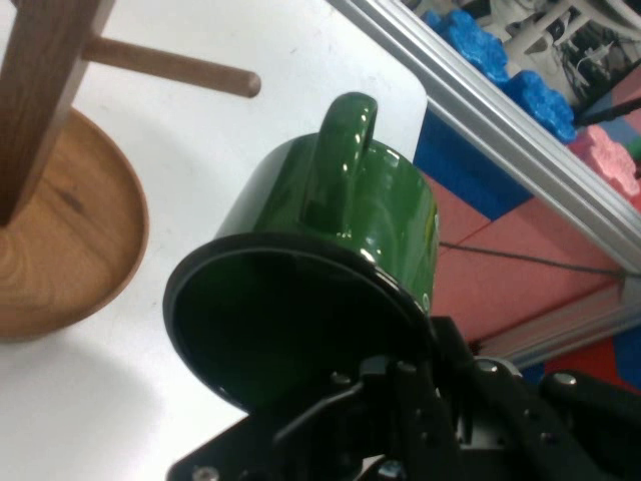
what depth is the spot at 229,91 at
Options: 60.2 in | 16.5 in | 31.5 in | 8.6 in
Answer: 8.6 in
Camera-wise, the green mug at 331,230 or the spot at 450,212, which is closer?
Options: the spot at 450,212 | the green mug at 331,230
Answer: the green mug at 331,230
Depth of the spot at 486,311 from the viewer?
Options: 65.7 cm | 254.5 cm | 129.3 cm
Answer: 129.3 cm
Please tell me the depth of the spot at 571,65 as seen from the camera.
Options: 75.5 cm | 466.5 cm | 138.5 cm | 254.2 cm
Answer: 254.2 cm
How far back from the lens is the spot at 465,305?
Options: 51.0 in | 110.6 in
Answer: 51.0 in
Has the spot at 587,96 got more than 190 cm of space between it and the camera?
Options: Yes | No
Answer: Yes
